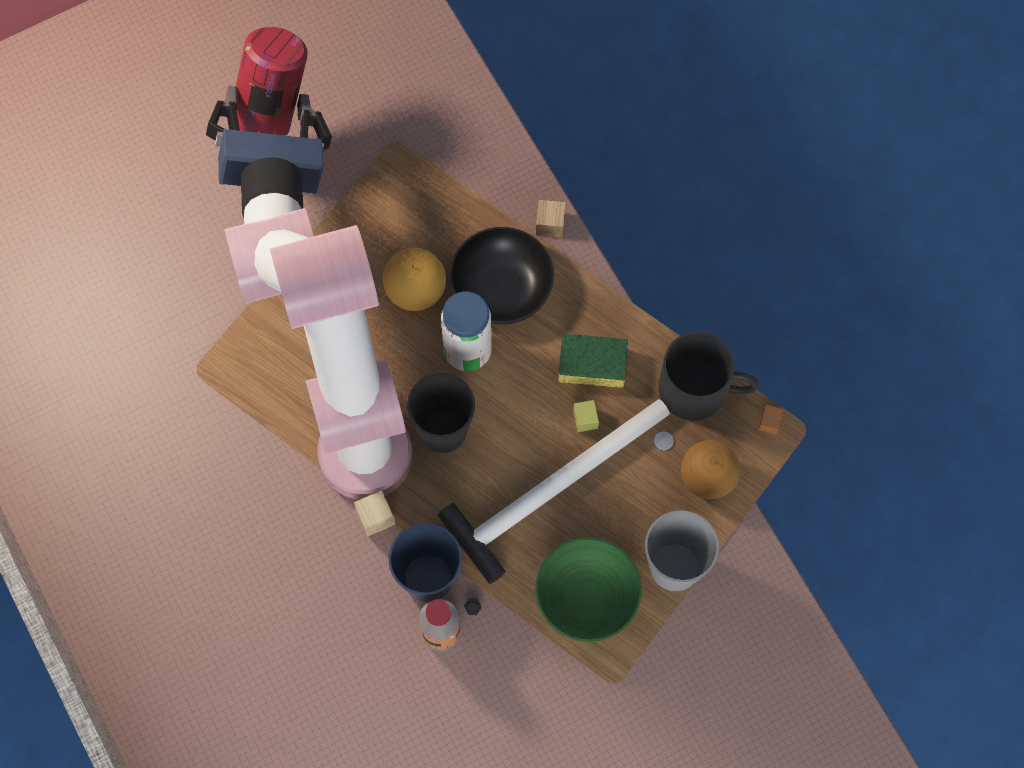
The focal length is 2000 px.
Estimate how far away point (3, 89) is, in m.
2.769
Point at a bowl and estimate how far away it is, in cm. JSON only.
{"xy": [504, 272], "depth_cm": 267.4}
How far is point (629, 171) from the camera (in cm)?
361.5
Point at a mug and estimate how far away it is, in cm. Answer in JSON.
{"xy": [699, 376], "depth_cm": 262.6}
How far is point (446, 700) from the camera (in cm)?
248.7
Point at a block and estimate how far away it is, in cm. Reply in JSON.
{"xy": [771, 419], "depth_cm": 258.9}
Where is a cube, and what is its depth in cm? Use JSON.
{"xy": [550, 218], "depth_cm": 266.9}
